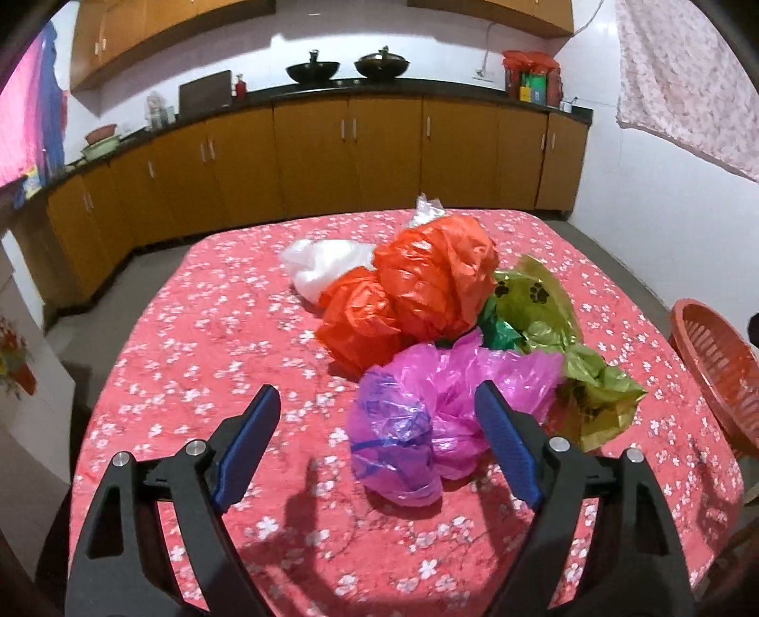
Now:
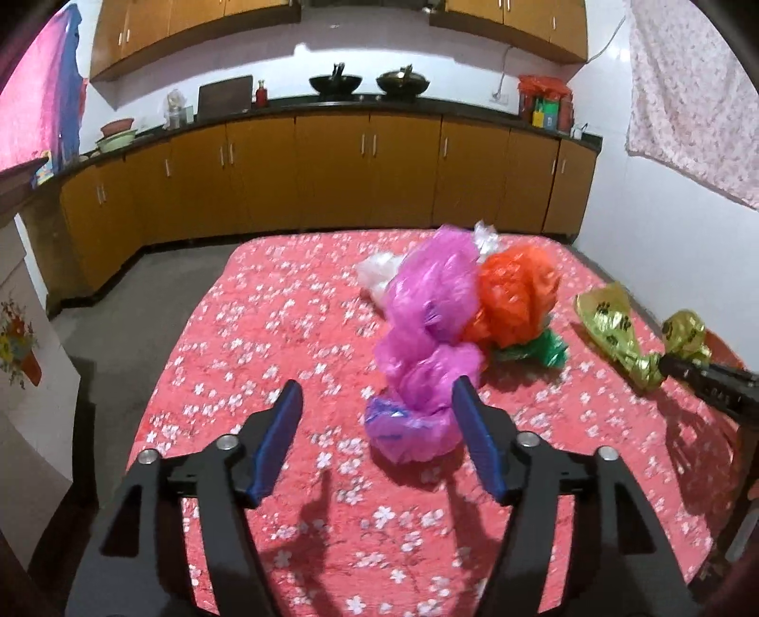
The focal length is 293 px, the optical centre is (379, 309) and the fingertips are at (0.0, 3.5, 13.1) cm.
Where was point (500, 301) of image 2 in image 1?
[404, 286]
